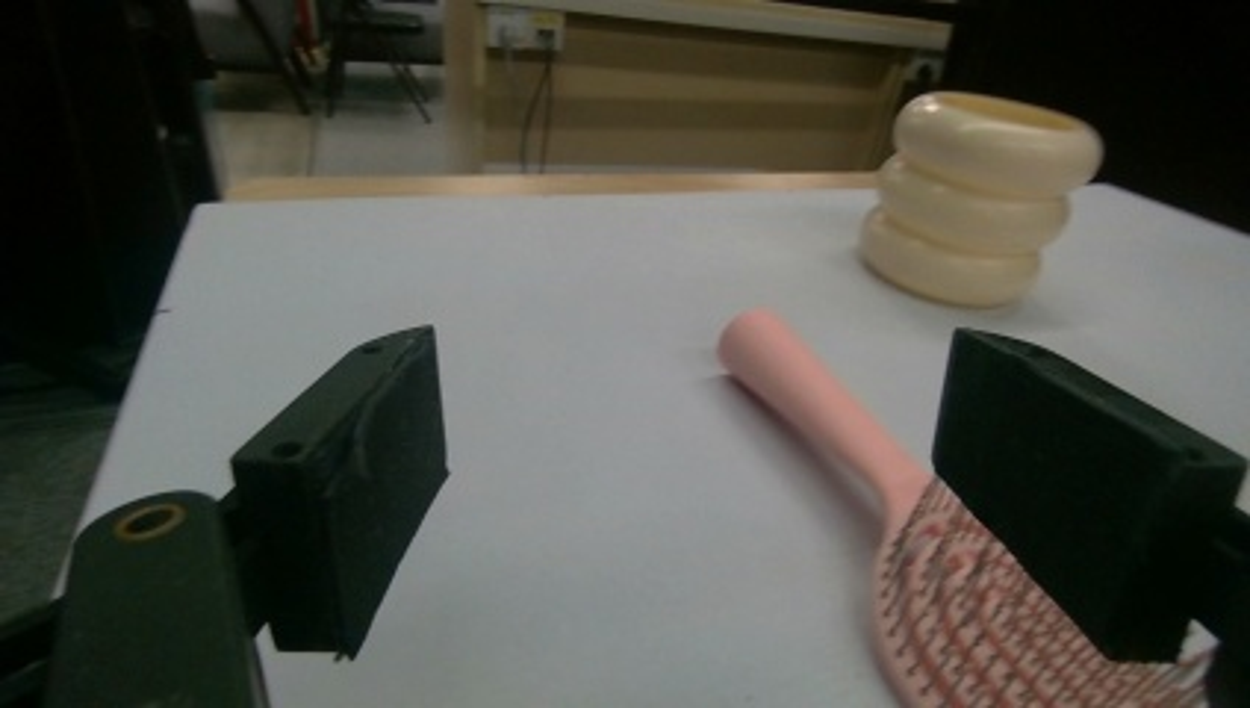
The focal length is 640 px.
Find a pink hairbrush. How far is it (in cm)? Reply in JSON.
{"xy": [983, 644], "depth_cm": 17.0}
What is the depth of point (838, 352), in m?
0.314
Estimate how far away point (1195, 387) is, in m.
0.327
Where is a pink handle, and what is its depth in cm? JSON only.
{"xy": [770, 361], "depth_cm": 25.7}
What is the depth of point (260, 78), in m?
3.342
